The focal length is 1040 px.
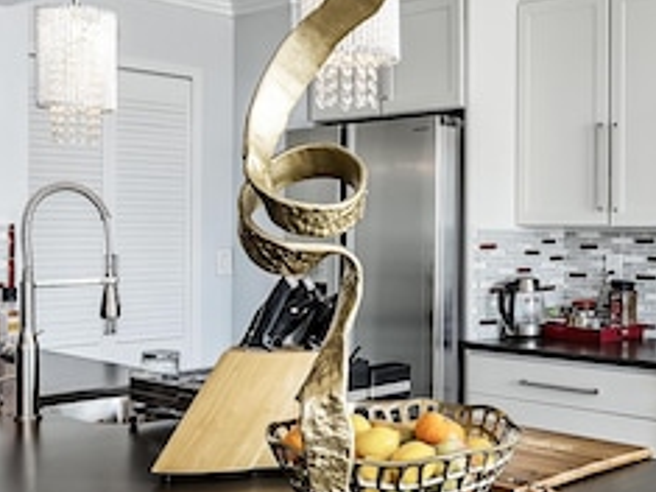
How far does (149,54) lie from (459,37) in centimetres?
155

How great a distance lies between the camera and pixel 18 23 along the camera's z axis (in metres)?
4.19

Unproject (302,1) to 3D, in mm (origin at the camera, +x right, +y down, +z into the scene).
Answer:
(-37, -424, 1846)

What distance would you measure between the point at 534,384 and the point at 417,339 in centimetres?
55

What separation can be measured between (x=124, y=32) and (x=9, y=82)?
76 centimetres

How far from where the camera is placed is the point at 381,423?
62.6 inches

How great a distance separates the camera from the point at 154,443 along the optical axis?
6.96ft

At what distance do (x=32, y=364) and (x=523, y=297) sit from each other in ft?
7.13

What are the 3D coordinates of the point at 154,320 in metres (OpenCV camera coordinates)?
(-0.75, 0.33, 4.95)

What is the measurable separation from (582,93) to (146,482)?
269 centimetres

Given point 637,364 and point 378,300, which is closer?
point 637,364

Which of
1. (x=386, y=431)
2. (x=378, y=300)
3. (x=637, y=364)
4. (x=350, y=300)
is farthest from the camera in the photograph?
(x=378, y=300)

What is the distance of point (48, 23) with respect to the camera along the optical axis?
245 cm

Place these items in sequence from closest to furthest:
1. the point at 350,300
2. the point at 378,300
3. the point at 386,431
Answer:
the point at 350,300 → the point at 386,431 → the point at 378,300

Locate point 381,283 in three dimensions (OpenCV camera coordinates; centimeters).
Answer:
(23, 15, 430)

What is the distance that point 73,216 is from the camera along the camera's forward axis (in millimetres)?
4666

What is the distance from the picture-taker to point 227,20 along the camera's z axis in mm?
5218

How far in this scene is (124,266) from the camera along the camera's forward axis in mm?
4857

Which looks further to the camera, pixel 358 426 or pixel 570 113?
pixel 570 113

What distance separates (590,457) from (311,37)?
93cm

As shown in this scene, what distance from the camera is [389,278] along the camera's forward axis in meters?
4.25

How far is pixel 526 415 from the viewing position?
3850 millimetres
